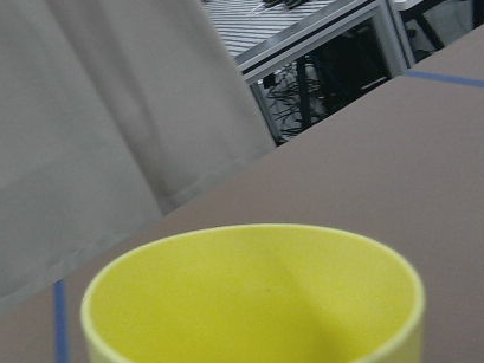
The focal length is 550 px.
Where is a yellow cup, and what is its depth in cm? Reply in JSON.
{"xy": [269, 321], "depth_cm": 16.0}
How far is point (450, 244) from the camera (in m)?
0.335
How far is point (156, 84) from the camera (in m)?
0.705
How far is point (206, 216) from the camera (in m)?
0.532
